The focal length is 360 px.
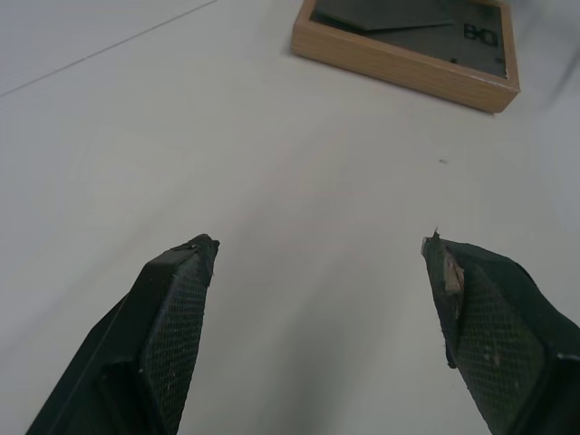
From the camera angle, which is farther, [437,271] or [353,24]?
[353,24]

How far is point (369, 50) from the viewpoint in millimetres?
246

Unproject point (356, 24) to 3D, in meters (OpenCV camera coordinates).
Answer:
(0.047, -0.138, 0.251)

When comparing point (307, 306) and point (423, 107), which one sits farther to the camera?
point (423, 107)

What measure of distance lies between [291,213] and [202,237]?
100mm

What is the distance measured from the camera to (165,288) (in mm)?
70

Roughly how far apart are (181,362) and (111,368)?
0.77 inches

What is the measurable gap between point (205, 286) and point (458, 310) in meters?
0.063

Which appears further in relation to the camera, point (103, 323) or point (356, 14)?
point (356, 14)

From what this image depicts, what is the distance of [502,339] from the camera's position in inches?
2.59

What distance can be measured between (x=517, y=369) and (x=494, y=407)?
0.011m

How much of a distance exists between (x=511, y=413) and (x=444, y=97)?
245 mm

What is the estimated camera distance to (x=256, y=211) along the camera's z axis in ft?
0.646

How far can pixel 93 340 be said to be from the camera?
0.062 metres

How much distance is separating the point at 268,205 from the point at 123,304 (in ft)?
0.449

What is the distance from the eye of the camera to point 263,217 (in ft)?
0.640

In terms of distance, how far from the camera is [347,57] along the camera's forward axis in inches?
9.99

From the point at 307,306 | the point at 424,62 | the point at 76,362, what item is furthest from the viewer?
the point at 424,62

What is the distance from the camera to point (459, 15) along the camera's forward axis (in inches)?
10.99

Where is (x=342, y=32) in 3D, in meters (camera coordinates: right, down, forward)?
(0.036, -0.130, 0.247)

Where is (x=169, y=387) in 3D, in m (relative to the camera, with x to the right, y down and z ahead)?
(-0.023, 0.032, 0.067)

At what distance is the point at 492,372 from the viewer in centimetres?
6.8

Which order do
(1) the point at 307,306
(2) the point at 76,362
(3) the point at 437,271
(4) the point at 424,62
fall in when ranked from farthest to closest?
(4) the point at 424,62 → (1) the point at 307,306 → (3) the point at 437,271 → (2) the point at 76,362
